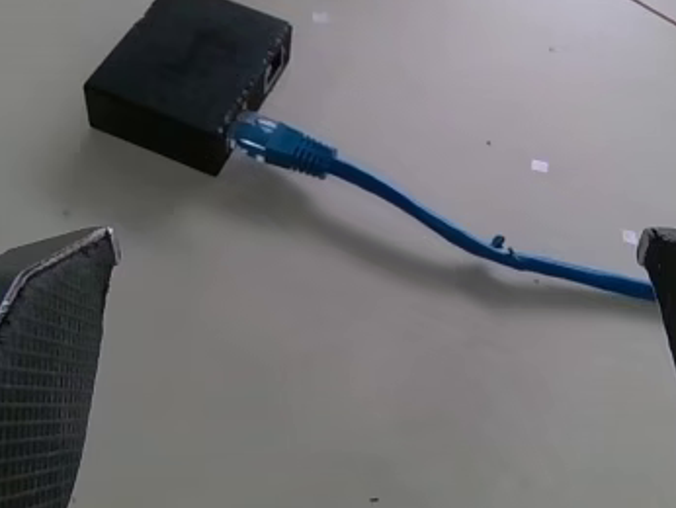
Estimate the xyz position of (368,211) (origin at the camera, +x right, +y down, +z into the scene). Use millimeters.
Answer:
(9, -13, 241)

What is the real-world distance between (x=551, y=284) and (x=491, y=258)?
2.0 centimetres

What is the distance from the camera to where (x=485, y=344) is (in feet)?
0.71

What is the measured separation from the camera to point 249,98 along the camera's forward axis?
23.7cm

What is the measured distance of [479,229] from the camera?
24.0 cm

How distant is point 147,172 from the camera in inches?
9.37

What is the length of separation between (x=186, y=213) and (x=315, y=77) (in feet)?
0.25

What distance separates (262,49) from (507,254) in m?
0.10

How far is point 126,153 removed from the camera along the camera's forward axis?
240mm

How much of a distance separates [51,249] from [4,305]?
0.052ft

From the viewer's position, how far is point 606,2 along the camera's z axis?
1.050 feet

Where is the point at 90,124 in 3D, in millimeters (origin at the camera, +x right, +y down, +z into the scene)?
(-79, -42, 242)

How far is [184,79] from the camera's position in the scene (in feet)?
0.76

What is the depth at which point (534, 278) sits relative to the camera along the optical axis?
0.758 ft

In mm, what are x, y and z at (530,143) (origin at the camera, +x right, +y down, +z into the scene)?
(66, -38, 266)

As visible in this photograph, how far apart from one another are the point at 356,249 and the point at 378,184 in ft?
0.07

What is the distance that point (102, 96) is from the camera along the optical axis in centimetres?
22.9

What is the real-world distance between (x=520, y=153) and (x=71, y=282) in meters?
0.20
